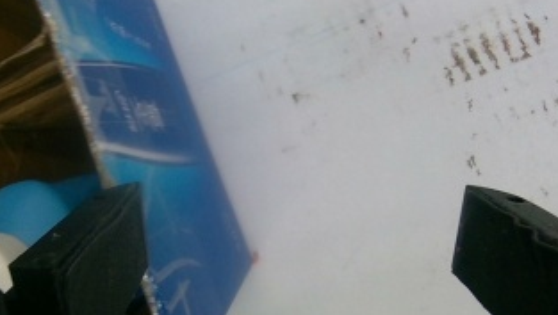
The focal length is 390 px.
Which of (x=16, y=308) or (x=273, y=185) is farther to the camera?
(x=273, y=185)

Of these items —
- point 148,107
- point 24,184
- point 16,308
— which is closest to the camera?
point 16,308

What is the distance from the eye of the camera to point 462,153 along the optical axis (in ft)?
1.001

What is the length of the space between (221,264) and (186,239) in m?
0.051

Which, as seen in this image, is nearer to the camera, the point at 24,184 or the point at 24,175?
the point at 24,184

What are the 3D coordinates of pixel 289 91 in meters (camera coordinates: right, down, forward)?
(0.008, -0.052, 0.310)

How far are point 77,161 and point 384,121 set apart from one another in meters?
0.239

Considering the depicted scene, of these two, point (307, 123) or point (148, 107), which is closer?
point (148, 107)

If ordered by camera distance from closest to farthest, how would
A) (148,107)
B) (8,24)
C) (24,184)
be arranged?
(24,184) → (148,107) → (8,24)

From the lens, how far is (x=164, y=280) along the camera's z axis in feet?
0.538

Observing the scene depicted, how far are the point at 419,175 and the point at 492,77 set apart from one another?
90 mm

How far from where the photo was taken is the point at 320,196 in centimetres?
31.3

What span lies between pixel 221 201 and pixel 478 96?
0.692 feet

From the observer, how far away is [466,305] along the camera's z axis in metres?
0.312

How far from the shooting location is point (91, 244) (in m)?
0.068

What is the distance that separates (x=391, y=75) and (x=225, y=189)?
0.520 ft

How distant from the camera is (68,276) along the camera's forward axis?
0.060 m

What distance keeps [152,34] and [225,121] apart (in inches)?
3.34

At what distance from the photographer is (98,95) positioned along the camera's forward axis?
163mm

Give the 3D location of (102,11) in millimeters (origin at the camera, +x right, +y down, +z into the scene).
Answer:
(-91, -76, 199)

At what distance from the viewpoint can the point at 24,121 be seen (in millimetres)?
235

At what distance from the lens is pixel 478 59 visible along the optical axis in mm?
300

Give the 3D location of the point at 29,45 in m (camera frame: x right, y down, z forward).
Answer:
(-0.100, -0.045, 0.151)
